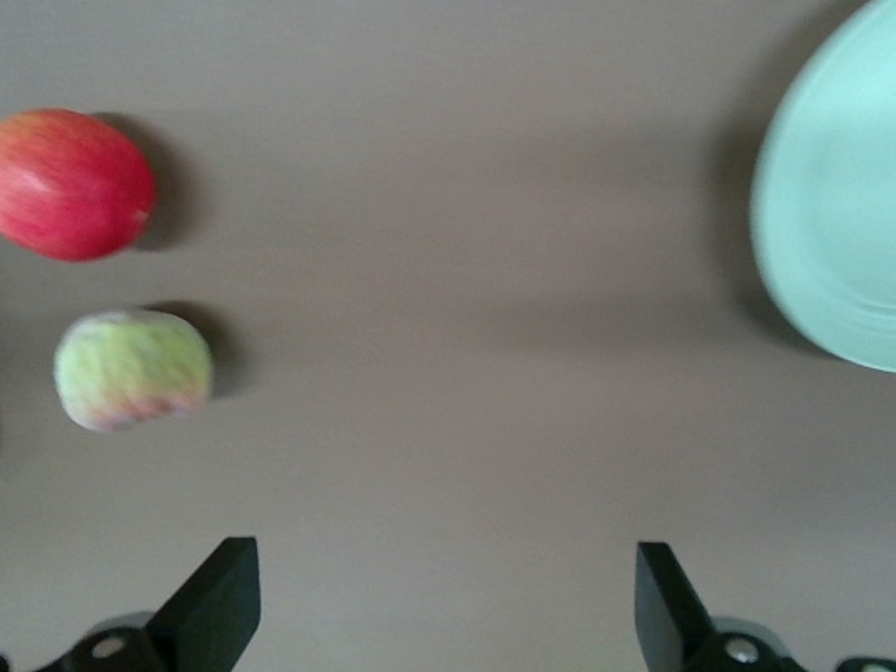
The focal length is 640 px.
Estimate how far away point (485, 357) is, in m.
0.411
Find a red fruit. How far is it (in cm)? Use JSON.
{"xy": [62, 183], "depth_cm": 30.9}
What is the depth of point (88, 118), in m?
0.333
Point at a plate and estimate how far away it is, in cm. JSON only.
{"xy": [886, 183], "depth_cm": 35.4}
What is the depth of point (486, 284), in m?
0.392
